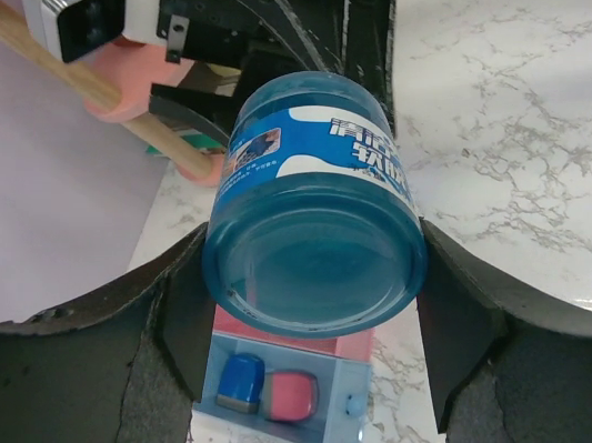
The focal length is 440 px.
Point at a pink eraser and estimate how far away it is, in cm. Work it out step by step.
Position in the image: (292, 396)
Edges: (270, 396), (316, 398)
Span in the image = sqrt((316 - 270)^2 + (398 - 396)^2) = 46 px
Physical span ≈ 4.7 cm
Depth = focal length * physical span / span in the image = 440 * 4.7 / 46 = 45.0 cm
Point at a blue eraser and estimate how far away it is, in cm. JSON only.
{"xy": [240, 382], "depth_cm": 45.3}
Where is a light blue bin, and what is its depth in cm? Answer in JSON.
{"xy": [347, 385], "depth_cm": 37.8}
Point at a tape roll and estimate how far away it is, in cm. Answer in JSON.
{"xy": [315, 232], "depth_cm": 11.1}
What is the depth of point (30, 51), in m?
0.414
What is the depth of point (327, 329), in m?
0.137
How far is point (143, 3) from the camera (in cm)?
23.0
